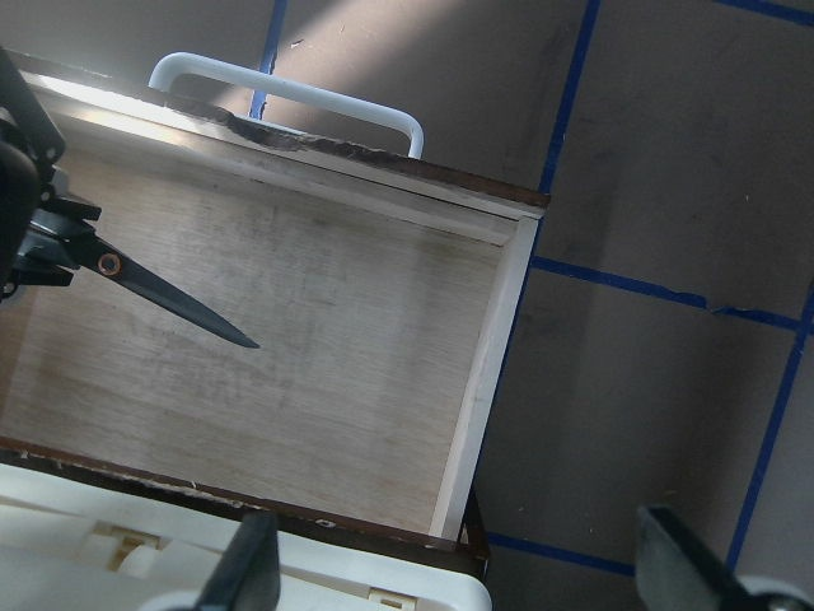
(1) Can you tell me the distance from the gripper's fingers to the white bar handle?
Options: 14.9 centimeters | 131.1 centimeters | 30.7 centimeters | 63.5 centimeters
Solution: 30.7 centimeters
